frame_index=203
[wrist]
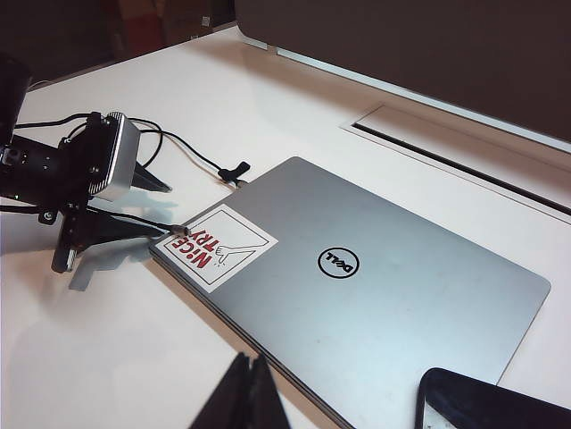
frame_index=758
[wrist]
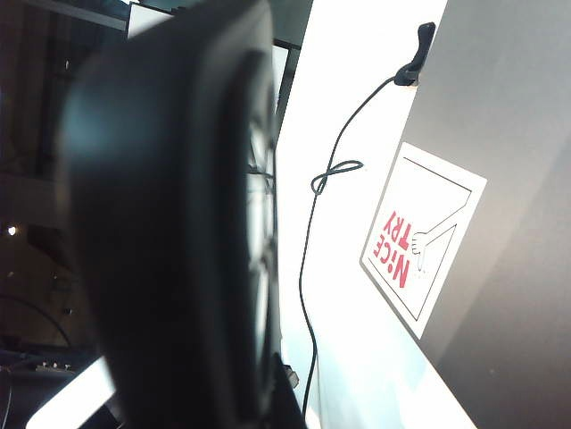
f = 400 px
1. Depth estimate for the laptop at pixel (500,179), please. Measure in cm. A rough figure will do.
18 cm
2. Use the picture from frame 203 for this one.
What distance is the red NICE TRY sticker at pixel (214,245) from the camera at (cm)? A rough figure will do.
41 cm
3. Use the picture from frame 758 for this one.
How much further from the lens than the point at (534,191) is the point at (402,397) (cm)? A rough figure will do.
9 cm
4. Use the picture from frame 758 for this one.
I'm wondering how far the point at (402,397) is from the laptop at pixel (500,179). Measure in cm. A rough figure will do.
15 cm
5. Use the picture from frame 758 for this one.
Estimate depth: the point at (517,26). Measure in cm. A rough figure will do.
19 cm
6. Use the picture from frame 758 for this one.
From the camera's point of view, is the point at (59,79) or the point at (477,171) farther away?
The point at (59,79)
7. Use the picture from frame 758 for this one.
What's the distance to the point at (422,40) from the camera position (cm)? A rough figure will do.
31 cm
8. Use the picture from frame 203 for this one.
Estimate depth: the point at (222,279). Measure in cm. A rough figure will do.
38 cm
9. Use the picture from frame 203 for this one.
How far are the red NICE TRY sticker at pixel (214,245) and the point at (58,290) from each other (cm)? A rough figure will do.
16 cm
